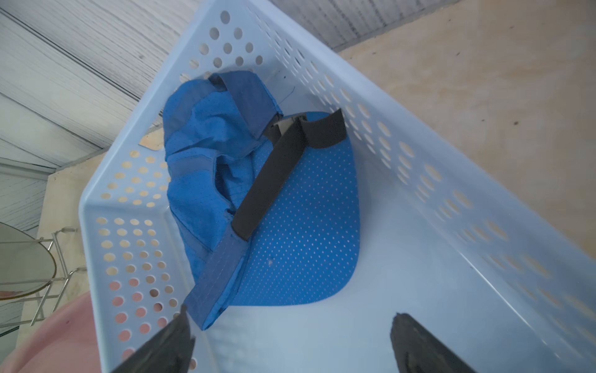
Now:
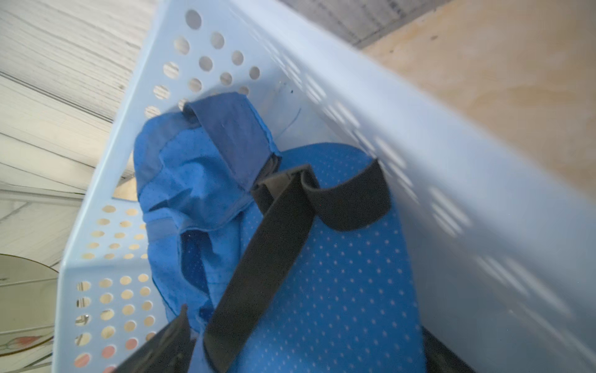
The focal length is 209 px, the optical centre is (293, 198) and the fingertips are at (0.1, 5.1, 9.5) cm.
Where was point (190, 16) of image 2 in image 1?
[223, 14]
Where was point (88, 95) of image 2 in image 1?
[106, 59]
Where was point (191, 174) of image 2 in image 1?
[214, 125]
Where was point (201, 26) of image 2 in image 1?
[229, 22]
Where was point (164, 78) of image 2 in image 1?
[198, 54]
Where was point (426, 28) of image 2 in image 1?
[370, 47]
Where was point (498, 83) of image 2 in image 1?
[404, 81]
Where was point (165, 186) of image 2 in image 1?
[189, 135]
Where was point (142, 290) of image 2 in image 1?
[149, 231]
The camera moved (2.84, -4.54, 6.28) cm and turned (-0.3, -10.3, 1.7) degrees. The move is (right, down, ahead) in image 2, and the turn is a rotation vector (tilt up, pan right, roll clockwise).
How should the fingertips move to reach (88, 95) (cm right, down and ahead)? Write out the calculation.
Same point in image 1: (106, 59)
Lens distortion: small
With the camera's turn undone = (106, 59) rotated by (0.3, 10.3, -1.7) degrees = (161, 80)
Parallax in x = 161 − 88 = 73 px
Pixels from centre = 161 − 293 = -132 px
Depth = (focal length × move right − pixels from centre × move ahead) ÷ parallax = (209 × 2.84 − (-132) × 6.28) ÷ 73 = (593.56 − (-828.96)) ÷ 73 = 1422.52 ÷ 73 = 19.5 cm
Right of the camera ≈ -19.3 cm
Down from the camera ≈ -9.0 cm
From the fingertips = (right, down, depth) − fingertips = (-19.3, -9.0, 19.5) − (0.1, 5.1, 9.5) = (-19.4, -14.1, 10.0) cm
Between the fingers? no
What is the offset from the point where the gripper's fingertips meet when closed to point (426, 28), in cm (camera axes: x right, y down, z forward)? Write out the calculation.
Same point in image 1: (370, 47)
Lens distortion: small, but non-square pixels can throw off triangulation
Depth by eye ≈ 9.7 cm
Right of the camera ≈ 6.2 cm
Down from the camera ≈ -7.4 cm
From the fingertips = (right, down, depth) − fingertips = (6.2, -7.4, 9.7) − (0.1, 5.1, 9.5) = (6.1, -12.5, 0.2) cm
Between the fingers? no
